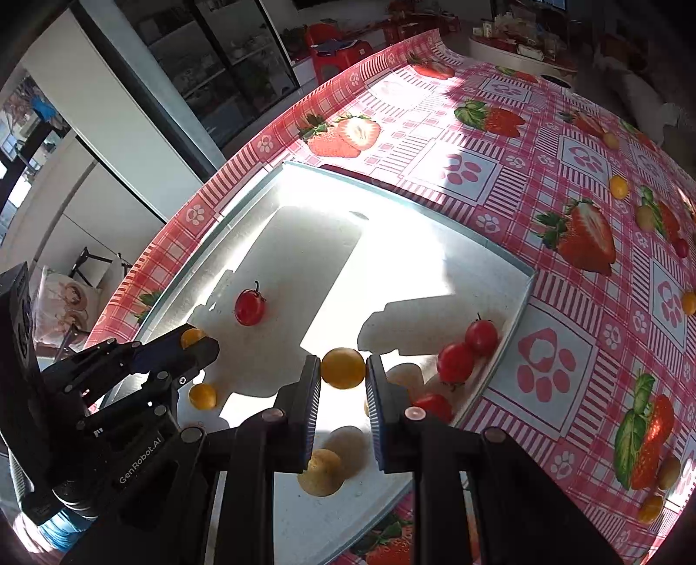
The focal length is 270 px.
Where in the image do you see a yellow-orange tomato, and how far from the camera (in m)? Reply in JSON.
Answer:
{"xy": [343, 367], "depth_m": 0.116}

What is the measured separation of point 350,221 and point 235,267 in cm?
9.9

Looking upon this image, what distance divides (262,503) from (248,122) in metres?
1.965

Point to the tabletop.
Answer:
[565,208]

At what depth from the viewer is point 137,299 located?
0.190 m

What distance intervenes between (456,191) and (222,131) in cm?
173.1

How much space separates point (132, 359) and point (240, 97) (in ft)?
6.043

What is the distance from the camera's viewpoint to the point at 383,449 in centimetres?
6.9

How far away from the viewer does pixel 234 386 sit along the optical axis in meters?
0.165

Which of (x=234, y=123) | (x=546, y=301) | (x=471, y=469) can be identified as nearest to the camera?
(x=471, y=469)

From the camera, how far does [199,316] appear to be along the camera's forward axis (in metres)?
0.196

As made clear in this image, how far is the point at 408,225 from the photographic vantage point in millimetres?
165

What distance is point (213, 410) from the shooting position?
0.527 feet

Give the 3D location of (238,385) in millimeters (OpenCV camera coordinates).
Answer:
(-69, 60, 164)

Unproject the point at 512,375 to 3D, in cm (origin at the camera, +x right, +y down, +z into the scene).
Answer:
(9.9, 4.6, 12.7)

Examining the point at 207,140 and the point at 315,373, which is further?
the point at 207,140

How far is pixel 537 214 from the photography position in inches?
6.36

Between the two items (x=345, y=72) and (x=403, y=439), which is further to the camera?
(x=345, y=72)

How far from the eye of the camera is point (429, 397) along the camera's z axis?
0.122 meters
